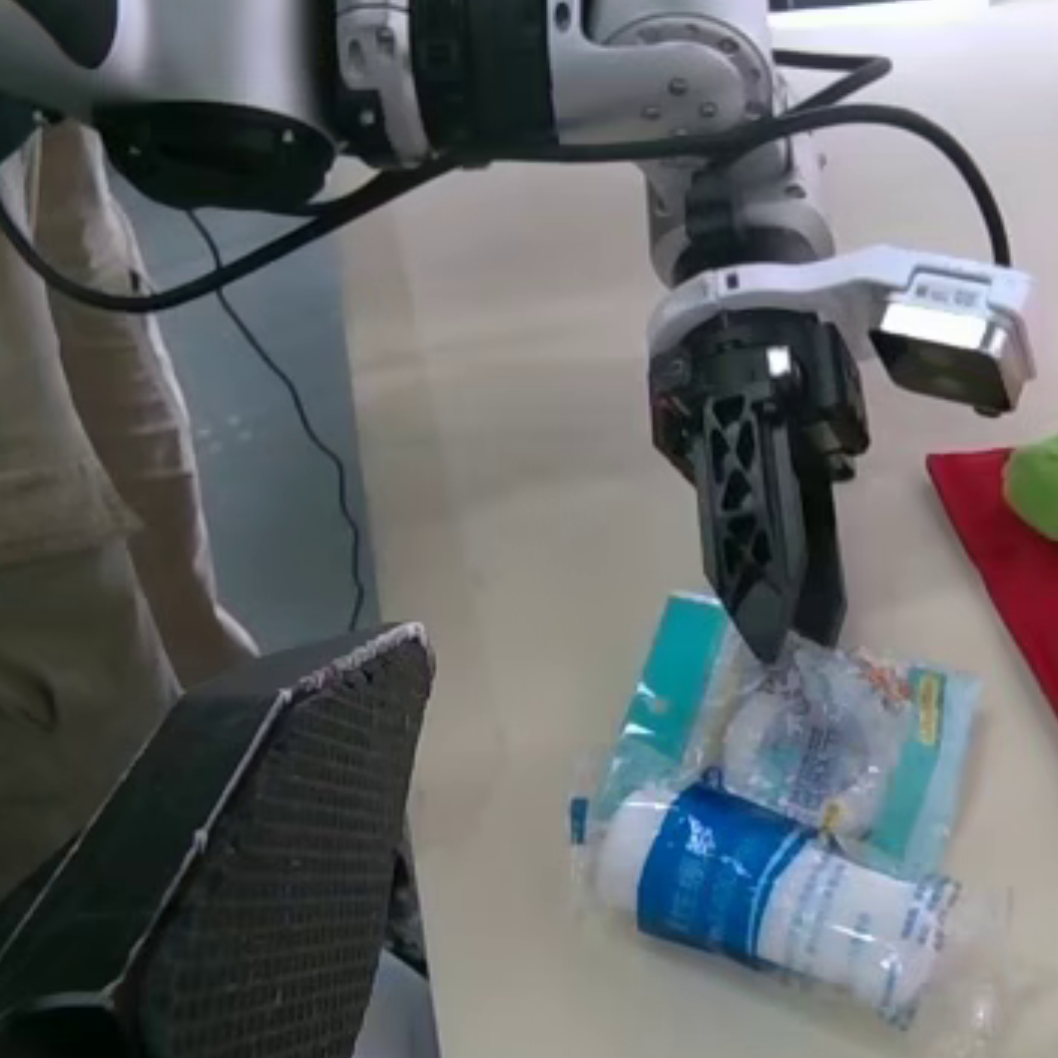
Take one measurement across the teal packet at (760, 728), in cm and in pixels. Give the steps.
Actual size ≈ 9.8 cm
Edge pixels: (630, 704), (964, 768)
Apparent size = √((964 - 630)² + (768 - 704)²) = 340 px
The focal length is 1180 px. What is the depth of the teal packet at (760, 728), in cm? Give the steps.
Distance = focal length · actual size / apparent size = 1180 · 9.8 / 340 = 34.0 cm
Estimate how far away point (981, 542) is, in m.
0.400
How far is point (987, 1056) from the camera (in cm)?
28.2
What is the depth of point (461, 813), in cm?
33.1
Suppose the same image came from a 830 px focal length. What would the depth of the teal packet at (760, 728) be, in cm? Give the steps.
Distance = focal length · actual size / apparent size = 830 · 9.8 / 340 = 23.9 cm
